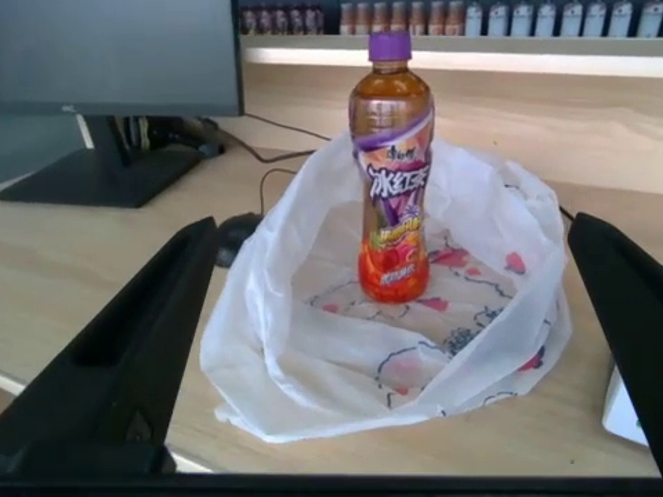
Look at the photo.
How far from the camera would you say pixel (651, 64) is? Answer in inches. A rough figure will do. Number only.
16
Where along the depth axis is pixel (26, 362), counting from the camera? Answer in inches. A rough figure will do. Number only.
16
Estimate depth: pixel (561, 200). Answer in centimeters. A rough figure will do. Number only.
56
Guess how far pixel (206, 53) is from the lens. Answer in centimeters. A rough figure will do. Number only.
58
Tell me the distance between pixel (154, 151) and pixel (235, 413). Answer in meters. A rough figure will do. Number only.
0.60
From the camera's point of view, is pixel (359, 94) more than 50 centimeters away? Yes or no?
No.
